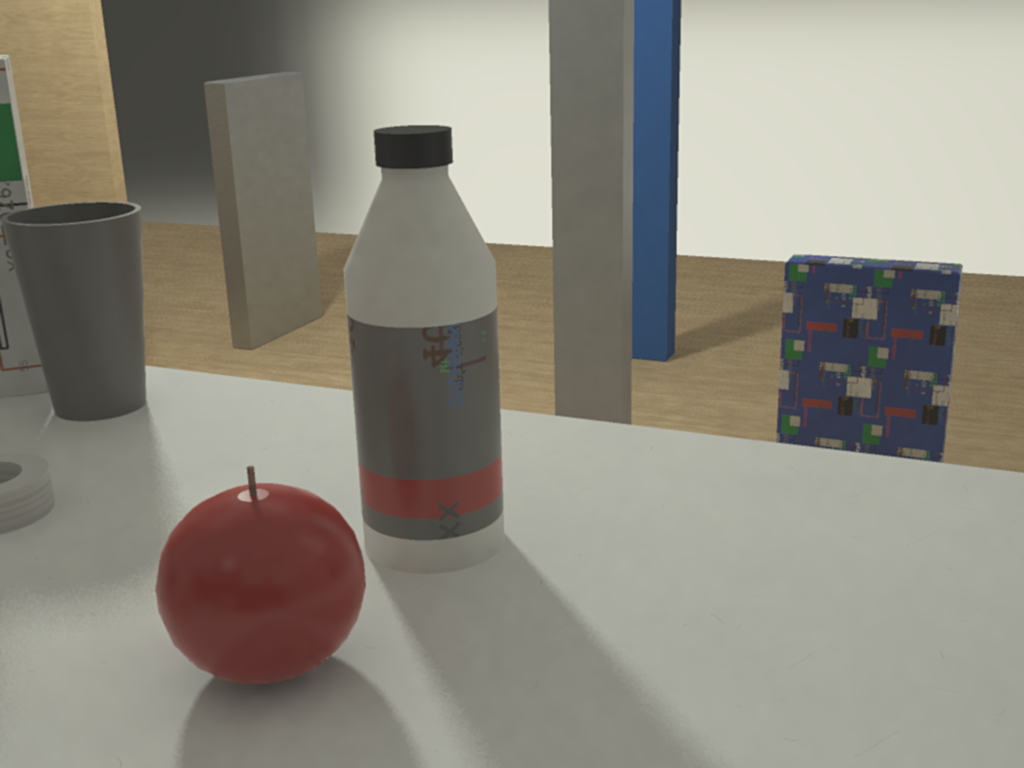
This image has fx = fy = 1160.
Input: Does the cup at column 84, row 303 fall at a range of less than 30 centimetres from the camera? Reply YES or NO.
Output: NO
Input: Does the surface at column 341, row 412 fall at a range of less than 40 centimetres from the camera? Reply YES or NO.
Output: NO
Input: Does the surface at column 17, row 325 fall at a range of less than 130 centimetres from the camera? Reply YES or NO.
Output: YES
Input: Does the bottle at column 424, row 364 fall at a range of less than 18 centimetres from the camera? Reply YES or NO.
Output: NO
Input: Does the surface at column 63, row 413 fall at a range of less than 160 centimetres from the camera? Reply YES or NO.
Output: YES
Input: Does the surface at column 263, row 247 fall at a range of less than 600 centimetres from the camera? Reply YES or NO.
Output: YES
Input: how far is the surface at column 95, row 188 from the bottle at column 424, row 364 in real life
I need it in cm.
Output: 301.7
